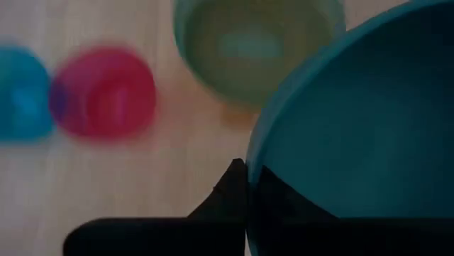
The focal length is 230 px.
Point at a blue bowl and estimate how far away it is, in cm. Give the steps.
Position in the image: (25, 119)
Edges: (26, 50), (26, 141)
Span in the image = 141 - 50 = 91 px
Actual span: about 11.1 cm
Distance from the camera = focal length * actual span / span in the image = 230 * 11.1 / 91 = 28.1 cm
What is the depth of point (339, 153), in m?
0.127
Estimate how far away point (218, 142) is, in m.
0.290
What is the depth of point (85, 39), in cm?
31.6
